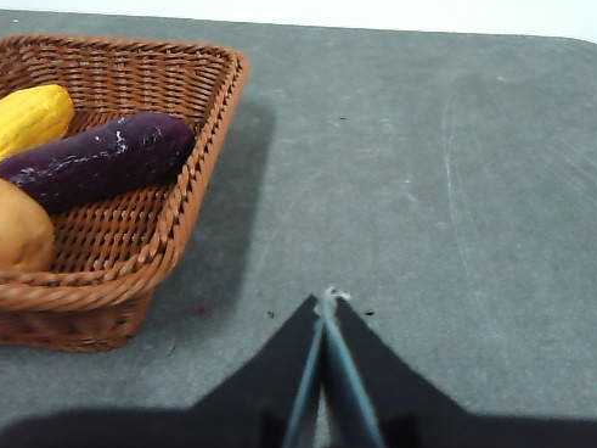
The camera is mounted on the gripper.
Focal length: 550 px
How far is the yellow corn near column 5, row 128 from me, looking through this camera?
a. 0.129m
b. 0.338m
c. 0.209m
b
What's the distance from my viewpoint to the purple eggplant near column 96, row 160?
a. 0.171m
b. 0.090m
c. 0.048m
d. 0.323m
d
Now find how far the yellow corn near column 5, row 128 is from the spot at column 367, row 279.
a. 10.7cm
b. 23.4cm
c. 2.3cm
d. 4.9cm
b
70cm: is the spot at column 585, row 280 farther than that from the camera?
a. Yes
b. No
b
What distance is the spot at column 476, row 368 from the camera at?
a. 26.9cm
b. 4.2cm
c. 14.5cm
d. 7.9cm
a
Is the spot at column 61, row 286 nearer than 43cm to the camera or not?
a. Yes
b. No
a
